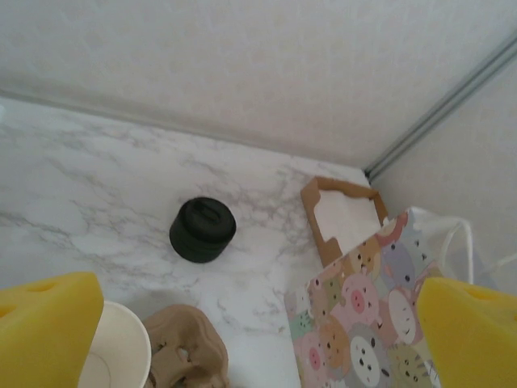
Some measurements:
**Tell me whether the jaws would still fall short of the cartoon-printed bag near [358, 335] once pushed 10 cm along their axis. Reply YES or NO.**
YES

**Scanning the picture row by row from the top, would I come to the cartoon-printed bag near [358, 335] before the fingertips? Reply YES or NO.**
NO

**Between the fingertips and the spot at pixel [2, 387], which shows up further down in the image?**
The spot at pixel [2, 387]

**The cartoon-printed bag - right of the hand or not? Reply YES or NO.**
YES

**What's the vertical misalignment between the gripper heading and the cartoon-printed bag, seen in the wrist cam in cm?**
Down 24.0 cm

